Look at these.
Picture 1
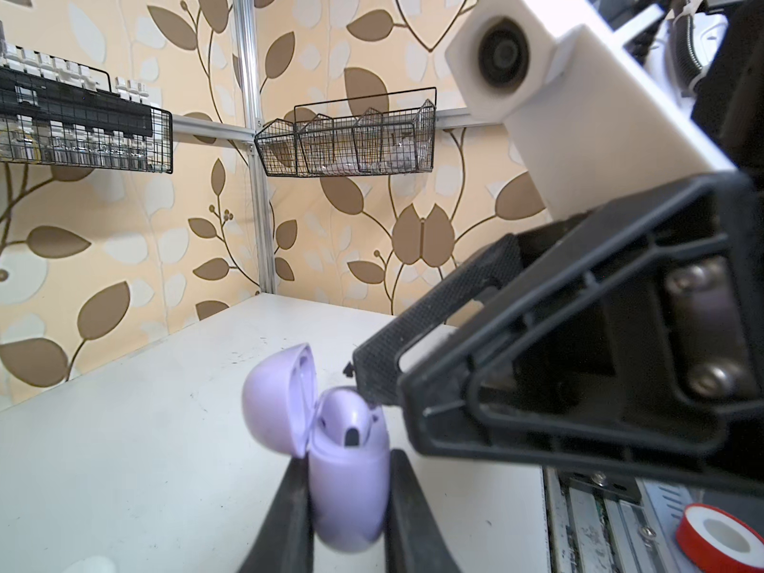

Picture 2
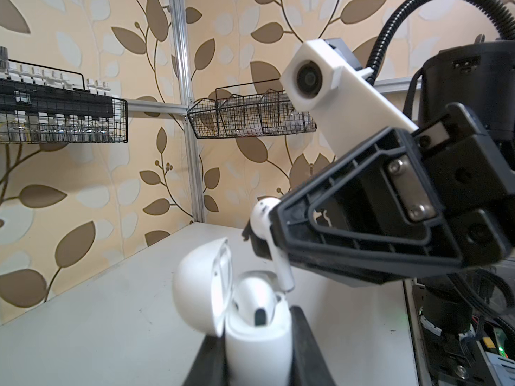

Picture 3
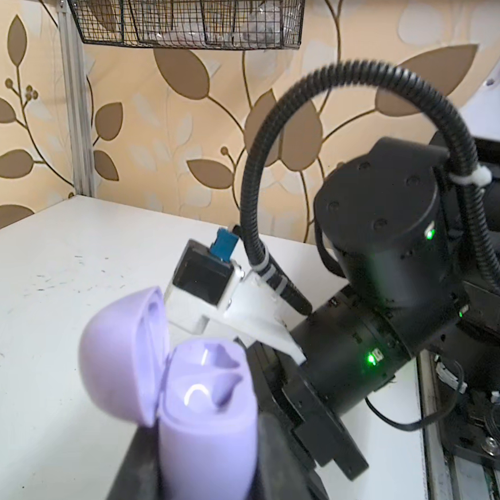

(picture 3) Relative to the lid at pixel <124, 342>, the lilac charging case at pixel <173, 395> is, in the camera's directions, 1.1 cm to the right, 0.9 cm down and 0.3 cm back.
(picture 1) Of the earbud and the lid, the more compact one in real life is the earbud.
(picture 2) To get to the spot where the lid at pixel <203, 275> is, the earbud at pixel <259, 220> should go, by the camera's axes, 1.8 cm to the left, 1.4 cm down and 1.4 cm back.
